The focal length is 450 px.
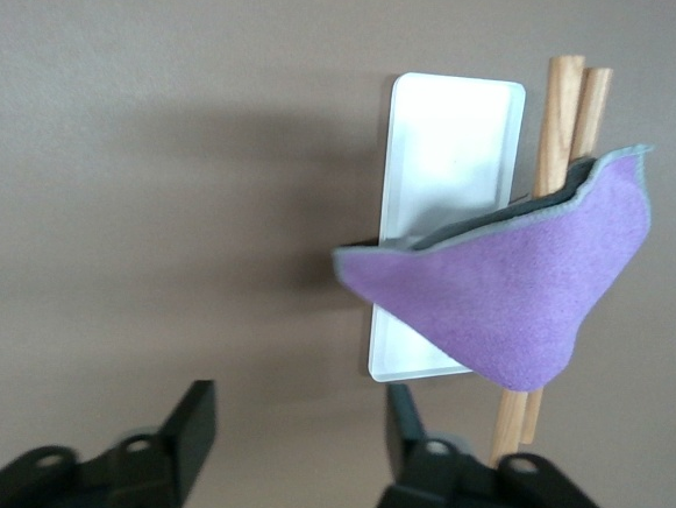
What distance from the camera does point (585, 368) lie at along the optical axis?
45.3cm

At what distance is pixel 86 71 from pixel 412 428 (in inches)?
10.58

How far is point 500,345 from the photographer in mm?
241

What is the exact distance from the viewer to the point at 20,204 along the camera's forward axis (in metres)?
0.27

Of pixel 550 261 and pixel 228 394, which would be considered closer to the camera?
pixel 550 261

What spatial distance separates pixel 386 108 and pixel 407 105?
15 mm

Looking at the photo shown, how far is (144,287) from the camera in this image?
1.007ft

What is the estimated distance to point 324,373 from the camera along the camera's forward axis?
367mm

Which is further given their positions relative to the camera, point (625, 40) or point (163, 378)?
point (625, 40)

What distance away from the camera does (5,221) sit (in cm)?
27.1

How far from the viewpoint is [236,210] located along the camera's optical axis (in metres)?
0.31

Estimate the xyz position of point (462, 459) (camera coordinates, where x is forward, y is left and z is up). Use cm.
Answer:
(11.3, -3.1, -5.1)

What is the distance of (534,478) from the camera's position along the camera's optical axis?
0.336 feet

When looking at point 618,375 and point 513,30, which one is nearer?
point 513,30

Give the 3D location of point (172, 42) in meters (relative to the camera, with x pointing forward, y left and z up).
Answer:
(0.272, 0.101, 0.130)

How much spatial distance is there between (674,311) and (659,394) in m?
0.10

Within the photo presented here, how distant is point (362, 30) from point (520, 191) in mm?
182

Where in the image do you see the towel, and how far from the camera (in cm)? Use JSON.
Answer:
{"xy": [512, 286], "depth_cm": 23.1}
